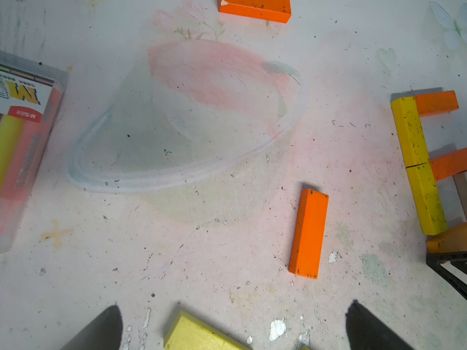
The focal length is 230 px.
Operator: Determine whether the yellow block at x=405, y=108 is narrower than 18 mm. (yes/no)
Robot: no
Operator: Which one is deeper in the image, the orange wooden plank at x=455, y=162 or the orange block at x=246, y=0?
Robot: orange wooden plank
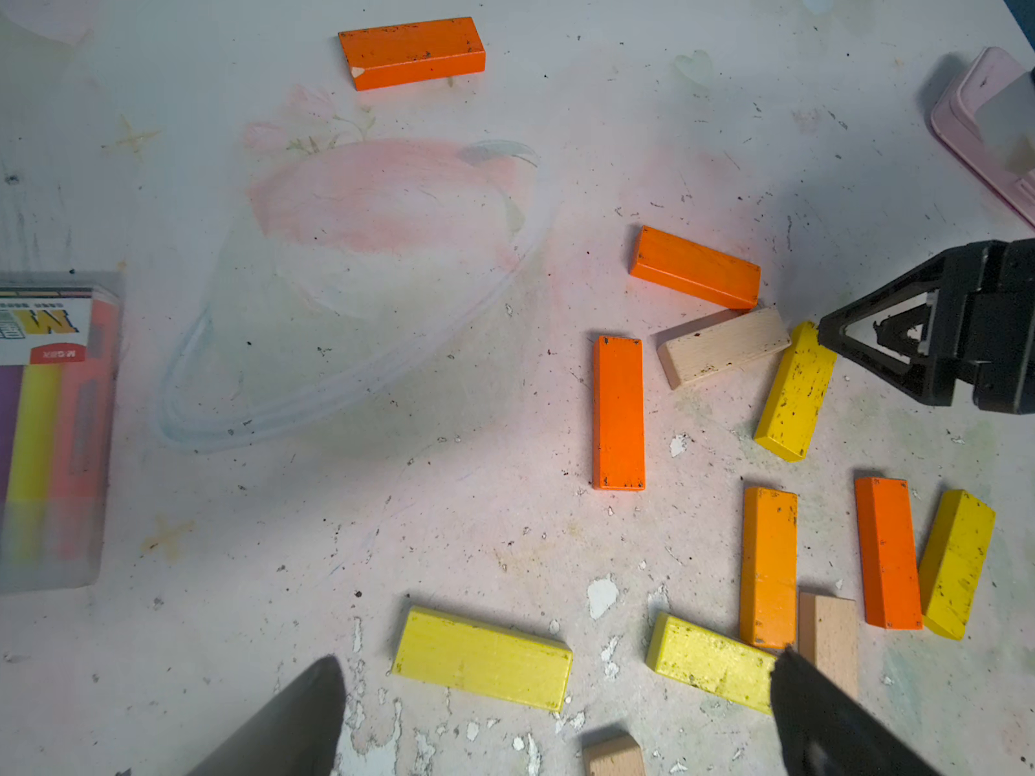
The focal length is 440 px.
Operator: Determine whether the orange wooden plank at x=616, y=354 is narrower than 50 mm. (yes/no)
Robot: yes
Operator: Which one is deeper in the image, the orange wooden plank at x=616, y=354 or the yellow block at x=460, y=653?
Robot: orange wooden plank
